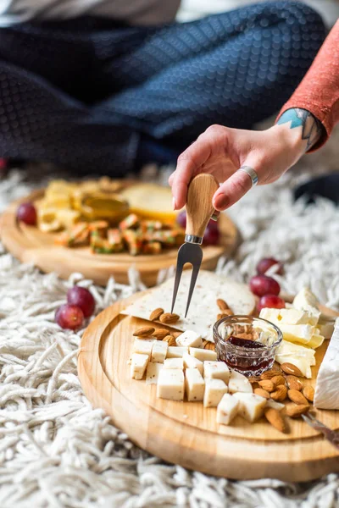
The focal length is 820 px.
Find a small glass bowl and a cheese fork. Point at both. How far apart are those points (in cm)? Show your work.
Small glass bowl: at (244, 352), depth ~ 71.8 cm
Cheese fork: at (194, 229), depth ~ 73.9 cm
Difference in the image plane ~ 11.7 cm
Depth difference = 73.9 - 71.8 = 2.1 cm
Total distance = sqrt(difference in the image plane**2 + depth difference**2) = sqrt(11.7**2 + 2.1**2) = 11.9 cm
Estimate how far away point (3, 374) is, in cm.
74.9
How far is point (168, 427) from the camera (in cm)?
66.5
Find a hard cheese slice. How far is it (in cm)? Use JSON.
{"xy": [199, 300], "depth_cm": 82.3}
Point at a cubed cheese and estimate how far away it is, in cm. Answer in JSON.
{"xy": [250, 405], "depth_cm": 67.0}
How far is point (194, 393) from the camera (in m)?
0.69
